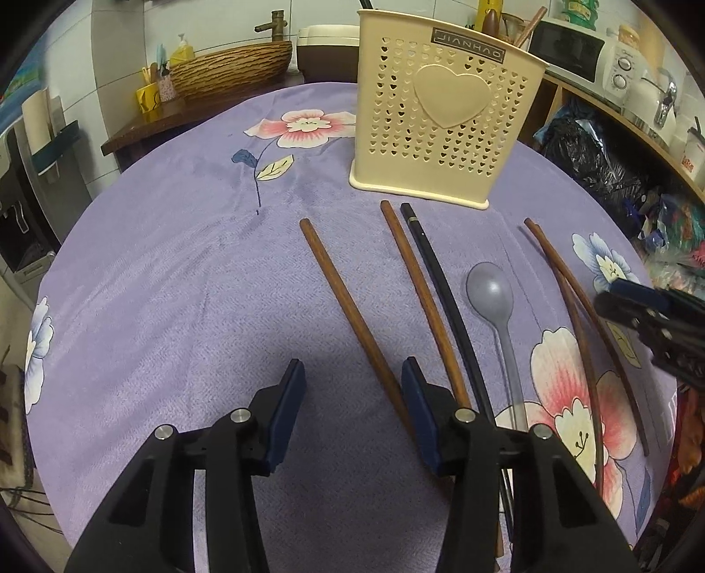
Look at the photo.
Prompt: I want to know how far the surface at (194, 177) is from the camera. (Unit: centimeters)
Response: The camera is 22.5 cm from the surface at (194, 177).

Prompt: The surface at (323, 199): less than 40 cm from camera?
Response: yes

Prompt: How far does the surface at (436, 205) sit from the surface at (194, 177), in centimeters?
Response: About 24.0 cm apart.

